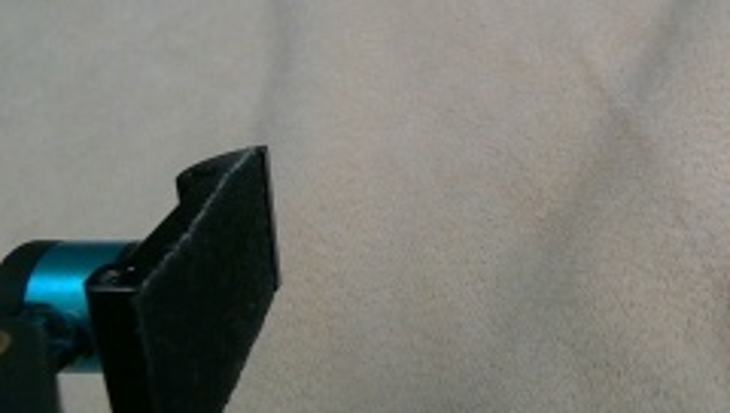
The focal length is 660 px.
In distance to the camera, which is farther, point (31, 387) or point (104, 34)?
point (104, 34)

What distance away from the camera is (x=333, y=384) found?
166 mm

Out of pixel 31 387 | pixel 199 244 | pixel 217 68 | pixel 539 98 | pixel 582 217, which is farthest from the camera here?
pixel 217 68

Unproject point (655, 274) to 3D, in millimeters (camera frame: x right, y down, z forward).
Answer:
(74, 18, 163)

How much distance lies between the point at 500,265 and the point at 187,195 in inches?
4.04

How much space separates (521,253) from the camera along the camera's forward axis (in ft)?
0.570

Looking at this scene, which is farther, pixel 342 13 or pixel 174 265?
pixel 342 13

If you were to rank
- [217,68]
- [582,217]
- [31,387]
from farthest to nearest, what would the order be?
1. [217,68]
2. [582,217]
3. [31,387]

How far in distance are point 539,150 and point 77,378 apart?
13.9 cm

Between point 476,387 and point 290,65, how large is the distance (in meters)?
0.130

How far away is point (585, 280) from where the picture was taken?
166 mm

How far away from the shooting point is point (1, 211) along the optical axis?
0.727ft

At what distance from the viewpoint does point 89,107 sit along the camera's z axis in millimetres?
241

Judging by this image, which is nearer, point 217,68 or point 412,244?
point 412,244

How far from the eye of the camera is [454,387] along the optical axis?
159 millimetres

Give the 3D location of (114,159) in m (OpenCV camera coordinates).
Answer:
(-0.080, -0.016, 0.225)

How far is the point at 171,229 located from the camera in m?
0.083

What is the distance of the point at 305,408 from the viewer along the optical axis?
0.164m

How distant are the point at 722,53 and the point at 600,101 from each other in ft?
0.145

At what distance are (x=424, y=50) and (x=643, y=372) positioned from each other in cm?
12.6

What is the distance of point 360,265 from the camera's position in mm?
183

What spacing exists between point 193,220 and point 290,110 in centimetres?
14.1

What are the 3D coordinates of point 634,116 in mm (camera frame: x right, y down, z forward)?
(81, -27, 190)
